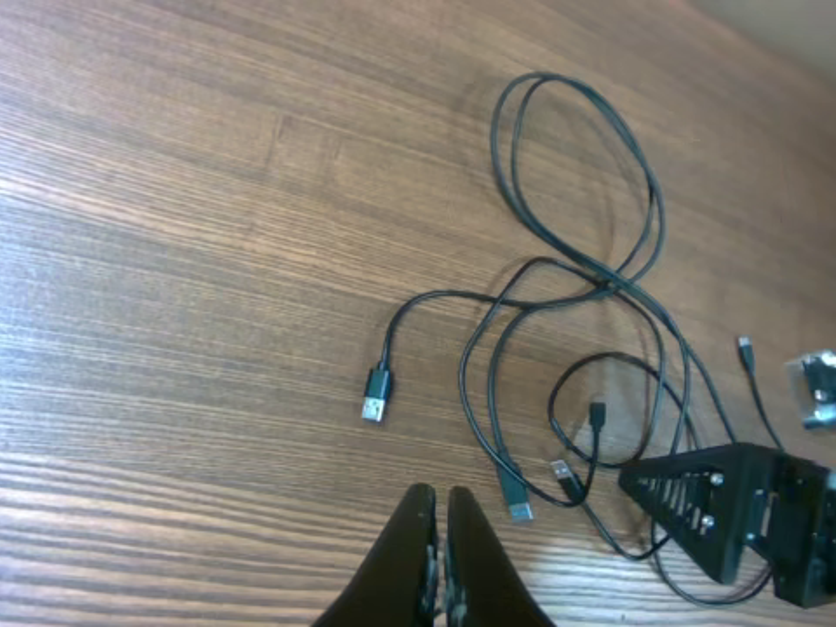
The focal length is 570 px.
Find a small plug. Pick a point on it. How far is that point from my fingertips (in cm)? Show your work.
Where the fingertips would meet: pixel (441, 514), depth ≈ 9.5 cm
Small plug: pixel (378, 385), depth ≈ 32.7 cm
Forward = object depth − fingertip depth = 32.7 − 9.5 = 23.2 cm
Right of the fingertips ≈ -3.9 cm
Down from the fingertips ≈ 0.7 cm
Straight-line distance = √(forward² + right² + down²) = √(23.2² + (-3.9)² + 0.7²) = 23.5 cm
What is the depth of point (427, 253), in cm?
37.1
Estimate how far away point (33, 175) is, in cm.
28.6
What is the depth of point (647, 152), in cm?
48.3
